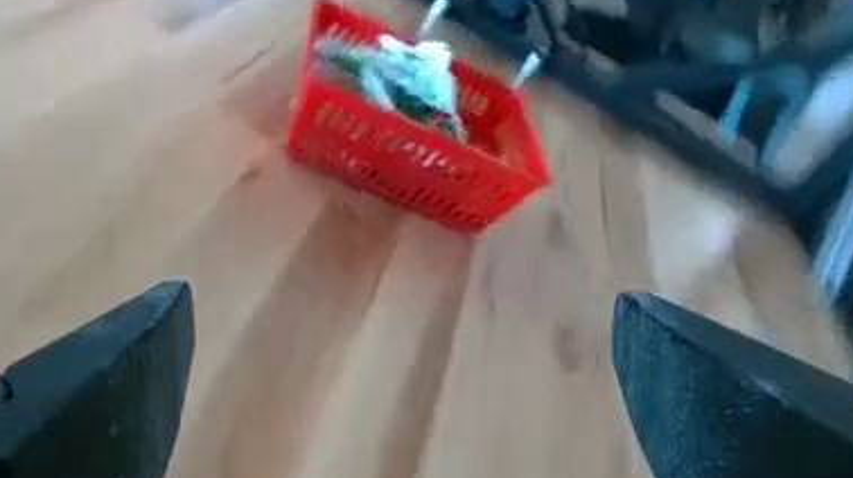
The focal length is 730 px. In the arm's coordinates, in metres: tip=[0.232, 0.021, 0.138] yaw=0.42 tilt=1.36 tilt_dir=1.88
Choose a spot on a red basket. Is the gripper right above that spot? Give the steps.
Red basket: pixel (461, 181)
Going straight down, the gripper lands: below the image
Error right in the image ≈ 0.109 m
Error up in the image ≈ 0.264 m
Image right, in the arm's axes = (cos(yaw), sin(yaw)) = (cos(0.42), sin(0.42)) = (0.913, 0.408)
Image up, in the arm's axes = (-sin(yaw), cos(yaw)) = (-0.408, 0.913)
Move = error right · image right + error up · image up = 0.109 · (0.913, 0.408) + 0.264 · (-0.408, 0.913) = (-0.008, 0.286) m
Target = tip + move = (0.232, 0.021) + (-0.008, 0.286) = (0.224, 0.307) m
Distance to move = √((-0.008)² + 0.286²) = 0.286 m
Lined up (within 0.02 m)? 0.286 ≥ 0.02, so no
